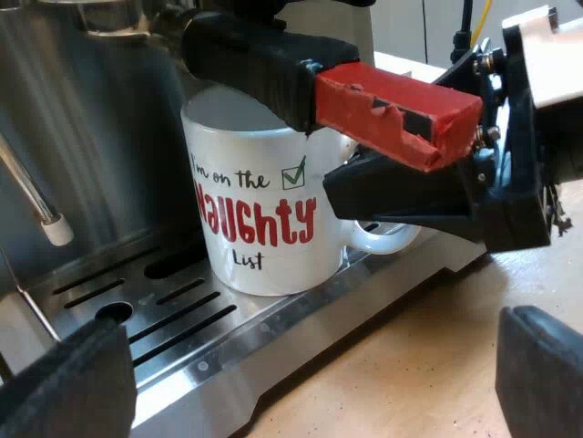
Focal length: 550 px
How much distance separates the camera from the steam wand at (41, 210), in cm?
~29.6 cm
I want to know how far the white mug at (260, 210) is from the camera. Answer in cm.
~26.2 cm
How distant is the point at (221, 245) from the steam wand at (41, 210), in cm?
~9.9 cm
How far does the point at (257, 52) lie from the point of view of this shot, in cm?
~18.0 cm
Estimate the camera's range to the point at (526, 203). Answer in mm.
~174 mm
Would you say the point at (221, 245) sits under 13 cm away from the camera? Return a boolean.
False
